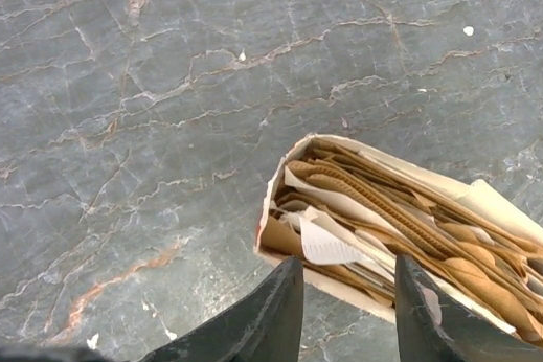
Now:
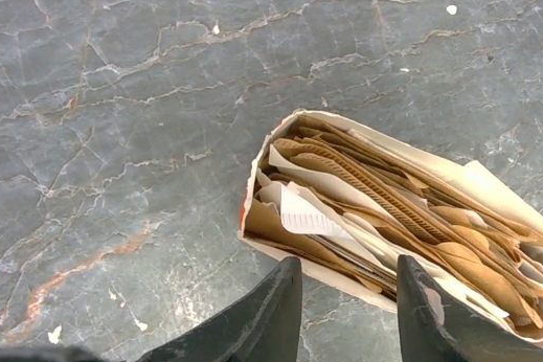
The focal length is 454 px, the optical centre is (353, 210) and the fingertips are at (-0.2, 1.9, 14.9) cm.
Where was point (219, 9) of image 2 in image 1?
[245, 38]
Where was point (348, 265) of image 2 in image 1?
[360, 279]
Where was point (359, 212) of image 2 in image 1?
[369, 229]
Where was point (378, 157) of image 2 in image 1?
[387, 177]
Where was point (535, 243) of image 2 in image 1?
[542, 259]
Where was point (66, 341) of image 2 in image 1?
[102, 348]
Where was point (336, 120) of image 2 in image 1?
[346, 143]
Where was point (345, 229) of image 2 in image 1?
[355, 245]
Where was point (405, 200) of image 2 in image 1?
[412, 217]
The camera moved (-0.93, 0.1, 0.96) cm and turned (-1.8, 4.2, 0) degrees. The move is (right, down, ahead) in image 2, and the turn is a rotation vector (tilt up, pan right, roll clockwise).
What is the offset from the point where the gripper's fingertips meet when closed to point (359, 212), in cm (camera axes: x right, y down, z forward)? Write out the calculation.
Same point in image 1: (369, 229)
Lens distortion: small
Corrected for the turn = (369, 229) rotated by (1.8, -4.2, 0) degrees = (336, 215)
Parallax in x = 336 - 359 = -23 px
Pixels from centre = 336 - 353 = -17 px
Depth = (focal length · move right - pixels from centre · move ahead) / parallax = (454 · (-0.93) - (-17) · 0.96) / (-23) = (-422.22 - (-16.32)) / (-23) = -405.9 / (-23) = 17.6 cm
Right of the camera = (x - centre x) · depth / focal length = (359 - 353) · 17.6 / 454 = 0.2 cm
Down from the camera = (y - centre y) · depth / focal length = (212 - 210) · 17.6 / 454 = 0.1 cm
From the fingertips = (right, down, depth) - fingertips = (0.2, 0.1, 17.6) - (-0.2, 1.9, 14.9) = (0.4, -1.8, 2.7) cm
Between the fingers? no
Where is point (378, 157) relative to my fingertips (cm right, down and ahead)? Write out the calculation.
Same point in image 1: (387, 177)
Lens distortion: small
Corrected for the turn = (387, 177) rotated by (1.8, -4.2, 0) degrees = (354, 163)
Parallax in x = 354 - 378 = -24 px
Pixels from centre = 354 - 353 = 1 px
Depth = (focal length · move right - pixels from centre · move ahead) / parallax = (454 · (-0.93) - 1 · 0.96) / (-24) = (-422.22 - 0.96) / (-24) = -423.18 / (-24) = 17.6 cm
Right of the camera = (x - centre x) · depth / focal length = (378 - 353) · 17.6 / 454 = 1.0 cm
Down from the camera = (y - centre y) · depth / focal length = (157 - 210) · 17.6 / 454 = -2.1 cm
From the fingertips = (right, down, depth) - fingertips = (1.0, -2.1, 17.6) - (-0.2, 1.9, 14.9) = (1.2, -4.0, 2.7) cm
Between the fingers? no
